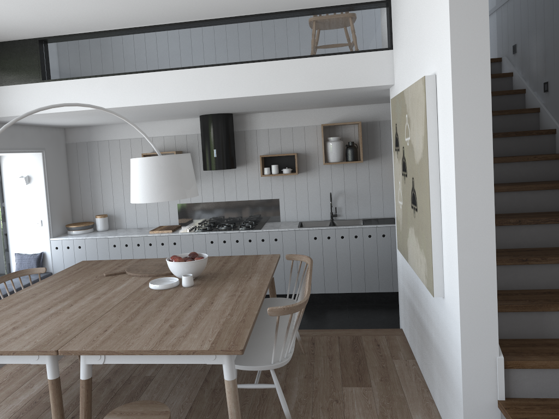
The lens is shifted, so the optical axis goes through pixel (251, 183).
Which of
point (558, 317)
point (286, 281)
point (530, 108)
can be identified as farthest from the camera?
point (286, 281)

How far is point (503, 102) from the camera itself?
4.33 m

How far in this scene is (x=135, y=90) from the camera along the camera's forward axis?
4.35 m

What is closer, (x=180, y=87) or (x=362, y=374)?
(x=362, y=374)

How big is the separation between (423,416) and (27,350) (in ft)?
7.55

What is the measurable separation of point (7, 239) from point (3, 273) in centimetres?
42

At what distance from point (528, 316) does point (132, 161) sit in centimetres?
248

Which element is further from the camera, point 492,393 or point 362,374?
point 362,374

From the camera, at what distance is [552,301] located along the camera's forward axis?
261 centimetres

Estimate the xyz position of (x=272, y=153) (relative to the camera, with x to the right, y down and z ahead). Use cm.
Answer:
(26, -38, 612)

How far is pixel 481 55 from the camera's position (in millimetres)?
2265

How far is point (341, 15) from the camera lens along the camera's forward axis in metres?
4.12

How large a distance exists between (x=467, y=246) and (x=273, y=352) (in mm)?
1188

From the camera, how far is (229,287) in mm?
3307

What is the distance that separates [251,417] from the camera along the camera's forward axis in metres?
3.04

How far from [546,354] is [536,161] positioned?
1665mm

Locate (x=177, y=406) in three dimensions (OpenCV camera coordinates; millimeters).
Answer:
(-495, 1495, 3231)

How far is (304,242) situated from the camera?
5.57m

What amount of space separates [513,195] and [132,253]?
4209mm

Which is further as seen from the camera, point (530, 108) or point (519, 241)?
point (530, 108)

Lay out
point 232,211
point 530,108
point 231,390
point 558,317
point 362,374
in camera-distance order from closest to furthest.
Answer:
point 231,390
point 558,317
point 362,374
point 530,108
point 232,211

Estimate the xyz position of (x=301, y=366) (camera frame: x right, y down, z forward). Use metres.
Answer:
(0.39, 1.41, 3.70)

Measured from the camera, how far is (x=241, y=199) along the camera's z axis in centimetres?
622
